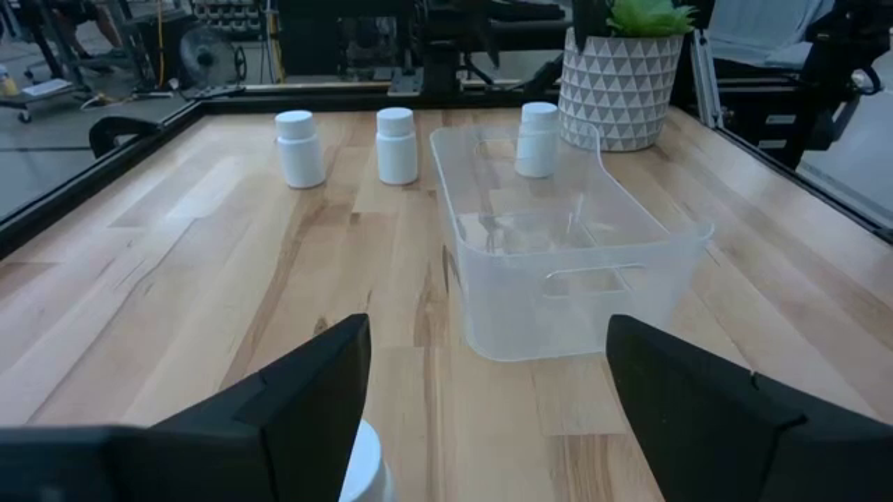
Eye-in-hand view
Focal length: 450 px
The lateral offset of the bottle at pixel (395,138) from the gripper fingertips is 6.9 centimeters to the left.
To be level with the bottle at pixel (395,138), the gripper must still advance 38.9 centimeters.
